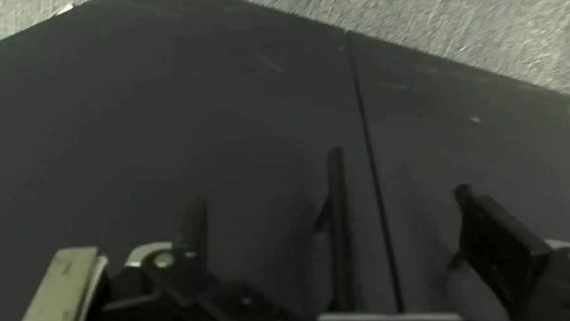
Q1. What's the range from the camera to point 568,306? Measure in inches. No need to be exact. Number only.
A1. 4

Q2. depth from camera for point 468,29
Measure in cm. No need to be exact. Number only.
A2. 81

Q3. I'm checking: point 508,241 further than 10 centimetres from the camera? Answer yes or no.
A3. yes

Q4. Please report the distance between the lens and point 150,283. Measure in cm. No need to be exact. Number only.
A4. 11

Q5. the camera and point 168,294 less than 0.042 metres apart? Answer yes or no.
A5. no

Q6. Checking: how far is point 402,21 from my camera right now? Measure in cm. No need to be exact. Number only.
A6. 82

